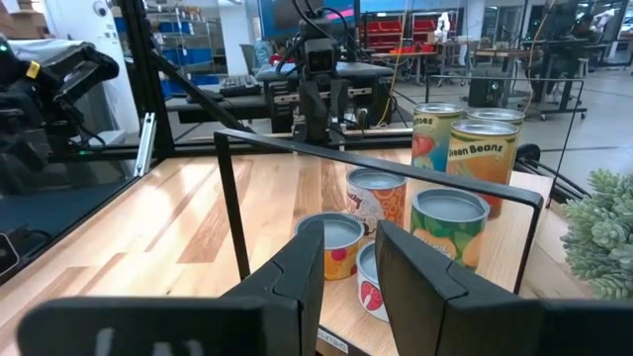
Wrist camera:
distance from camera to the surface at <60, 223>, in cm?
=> 51.6 centimeters.
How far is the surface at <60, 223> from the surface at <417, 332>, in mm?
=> 632 millimeters.
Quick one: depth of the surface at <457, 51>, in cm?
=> 371.9 centimeters.
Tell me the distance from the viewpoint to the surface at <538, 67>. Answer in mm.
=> 3683 millimeters.
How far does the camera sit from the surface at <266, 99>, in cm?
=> 56.2 centimeters.
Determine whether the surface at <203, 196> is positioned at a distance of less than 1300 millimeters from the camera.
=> Yep.
